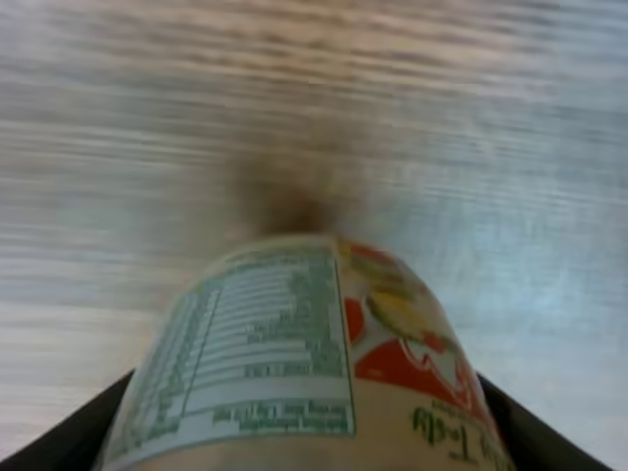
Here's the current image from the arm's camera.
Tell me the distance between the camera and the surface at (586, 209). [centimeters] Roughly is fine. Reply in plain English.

The depth of the surface at (586, 209) is 12 cm.

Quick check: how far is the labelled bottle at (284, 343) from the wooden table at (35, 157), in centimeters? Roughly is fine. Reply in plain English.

The segment joining the labelled bottle at (284, 343) and the wooden table at (35, 157) has a length of 8 cm.

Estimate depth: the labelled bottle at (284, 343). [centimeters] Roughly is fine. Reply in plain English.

The distance from the camera to the labelled bottle at (284, 343) comes out to 7 cm.

